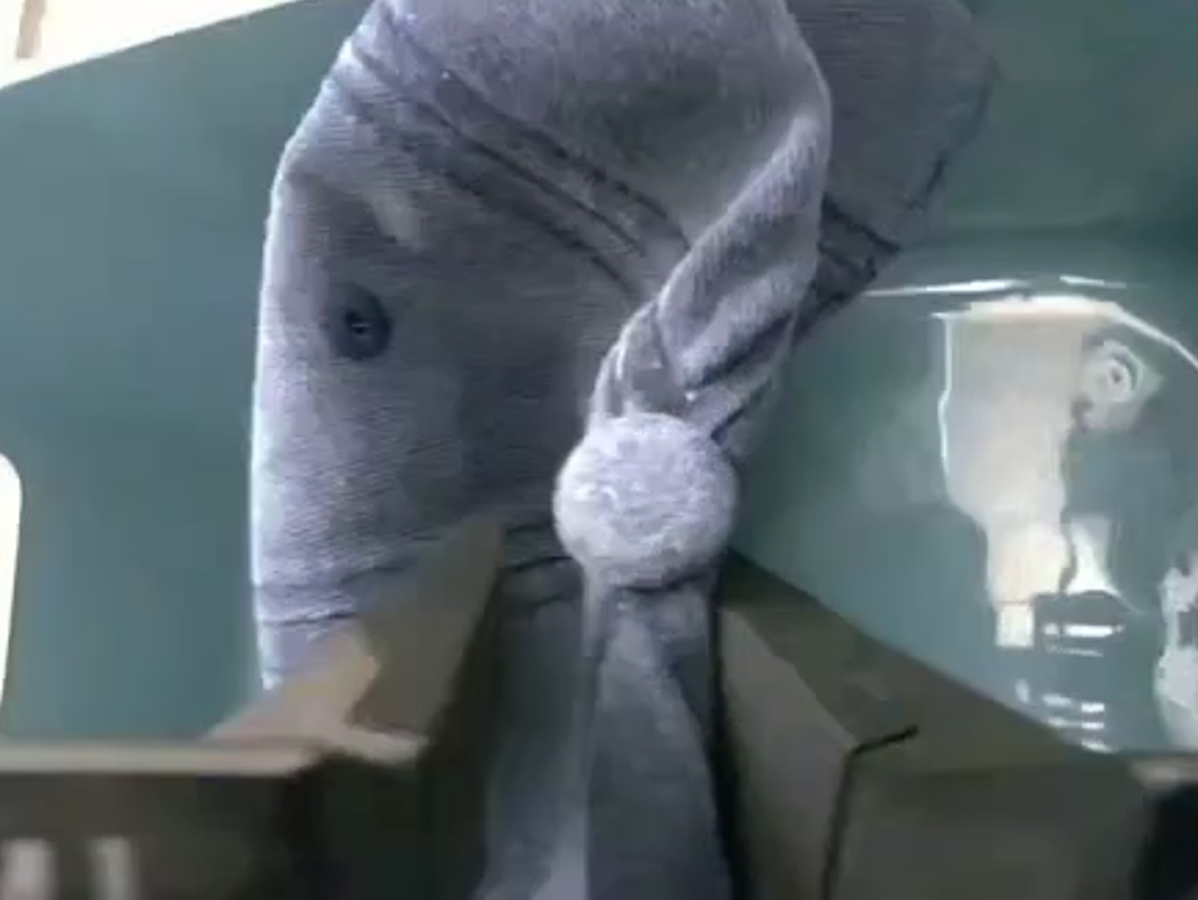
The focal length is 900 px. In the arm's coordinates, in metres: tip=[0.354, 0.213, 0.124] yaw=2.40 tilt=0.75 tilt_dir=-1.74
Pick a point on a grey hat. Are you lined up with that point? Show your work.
Grey hat: pixel (535, 234)
Going straight down, the gripper lands at: (595, 566)
Error right in the image ≈ 0.002 m
Error up in the image ≈ 0.035 m
Image right, in the arm's axes = (cos(yaw), sin(yaw)) = (cos(2.40), sin(2.40)) = (-0.737, 0.675)
Image up, in the arm's axes = (-sin(yaw), cos(yaw)) = (-0.675, -0.737)
Move = error right × image right + error up × image up = 0.002 × (-0.737, 0.675) + 0.035 × (-0.675, -0.737) = (-0.025, -0.024) m
Goal = tip + move = (0.354, 0.213) + (-0.025, -0.024) = (0.329, 0.189) m
Length of the move = √((-0.025)² + (-0.024)²) = 0.035 m
Lined up (within 0.02 m)? 0.035 ≥ 0.02, so no
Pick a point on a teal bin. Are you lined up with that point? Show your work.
Teal bin: pixel (95, 378)
Going straight down, the gripper lands at: (595, 566)
Error right in the image ≈ -0.127 m
Error up in the image ≈ 0.048 m
Image right, in the arm's axes = (cos(yaw), sin(yaw)) = (cos(2.40), sin(2.40)) = (-0.737, 0.675)
Image up, in the arm's axes = (-sin(yaw), cos(yaw)) = (-0.675, -0.737)
Move = error right × image right + error up × image up = -0.127 × (-0.737, 0.675) + 0.048 × (-0.675, -0.737) = (0.061, -0.121) m
Goal = tip + move = (0.354, 0.213) + (0.061, -0.121) = (0.415, 0.092) m
Length of the move = √(0.061² + (-0.121)²) = 0.136 m
Lined up (within 0.02 m)? 0.136 ≥ 0.02, so no
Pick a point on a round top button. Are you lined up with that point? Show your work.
Round top button: pixel (643, 491)
Going straight down, the gripper lands at: (595, 566)
Error right in the image ≈ 0.016 m
Error up in the image ≈ 0.004 m
Image right, in the arm's axes = (cos(yaw), sin(yaw)) = (cos(2.40), sin(2.40)) = (-0.737, 0.675)
Image up, in the arm's axes = (-sin(yaw), cos(yaw)) = (-0.675, -0.737)
Move = error right × image right + error up × image up = 0.016 × (-0.737, 0.675) + 0.004 × (-0.675, -0.737) = (-0.014, 0.008) m
Goal = tip + move = (0.354, 0.213) + (-0.014, 0.008) = (0.340, 0.221) m
Length of the move = √((-0.014)² + 0.008²) = 0.016 m
Lined up (within 0.02 m)? 0.016 < 0.02, so yes
